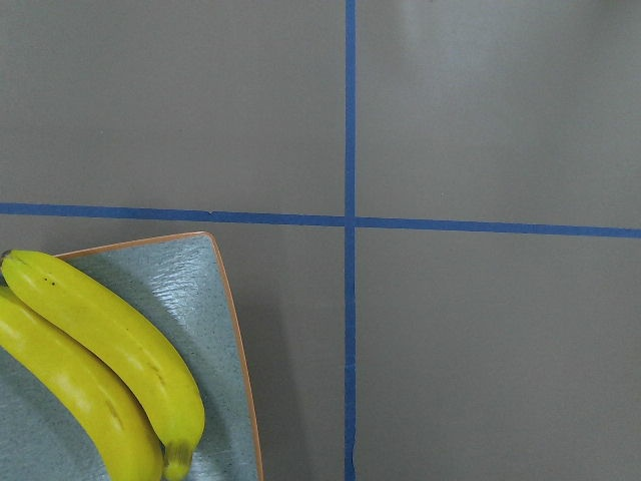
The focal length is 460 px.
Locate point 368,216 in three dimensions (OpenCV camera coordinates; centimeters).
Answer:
(4.8, -2.5, 46.4)

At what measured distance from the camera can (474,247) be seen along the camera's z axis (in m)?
0.476

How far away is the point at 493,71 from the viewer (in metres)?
0.507

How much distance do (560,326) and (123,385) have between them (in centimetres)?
41.5

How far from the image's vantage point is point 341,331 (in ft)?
1.456

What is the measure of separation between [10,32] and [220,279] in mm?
320

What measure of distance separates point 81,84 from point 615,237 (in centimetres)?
56.8

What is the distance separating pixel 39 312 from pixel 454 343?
0.360 m

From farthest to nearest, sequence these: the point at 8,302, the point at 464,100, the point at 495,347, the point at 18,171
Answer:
the point at 464,100 → the point at 495,347 → the point at 18,171 → the point at 8,302

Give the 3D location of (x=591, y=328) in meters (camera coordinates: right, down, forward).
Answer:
(0.282, 0.089, 0.482)

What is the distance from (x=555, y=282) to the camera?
1.586 feet

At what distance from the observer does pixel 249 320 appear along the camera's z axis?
432 millimetres

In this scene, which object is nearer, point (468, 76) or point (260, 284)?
point (260, 284)

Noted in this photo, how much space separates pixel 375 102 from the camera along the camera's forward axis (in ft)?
1.581

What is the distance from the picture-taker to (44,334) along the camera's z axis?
0.338m

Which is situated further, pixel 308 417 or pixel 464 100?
pixel 464 100

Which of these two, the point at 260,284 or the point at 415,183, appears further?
the point at 415,183

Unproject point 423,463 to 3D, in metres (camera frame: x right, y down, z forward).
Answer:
(0.097, 0.208, 0.438)

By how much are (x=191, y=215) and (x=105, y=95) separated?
0.466ft

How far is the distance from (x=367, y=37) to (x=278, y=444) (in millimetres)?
414

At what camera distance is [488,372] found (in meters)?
0.459

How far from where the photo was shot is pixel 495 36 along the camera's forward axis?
1.686 ft

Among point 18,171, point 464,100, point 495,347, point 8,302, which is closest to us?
point 8,302
